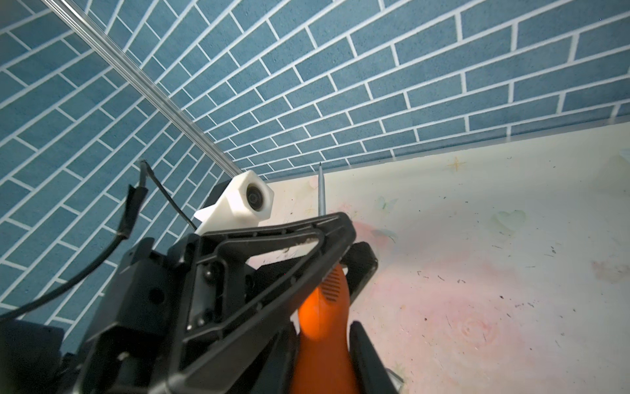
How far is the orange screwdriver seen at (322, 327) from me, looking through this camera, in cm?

approximately 7.7 cm

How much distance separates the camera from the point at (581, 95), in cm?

approximately 33.8 cm

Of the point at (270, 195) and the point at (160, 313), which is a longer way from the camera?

the point at (270, 195)

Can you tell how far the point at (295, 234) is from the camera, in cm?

approximately 10.3 cm

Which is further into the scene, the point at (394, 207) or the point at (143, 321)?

the point at (394, 207)

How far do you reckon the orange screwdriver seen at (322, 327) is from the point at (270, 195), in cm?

approximately 13.2 cm

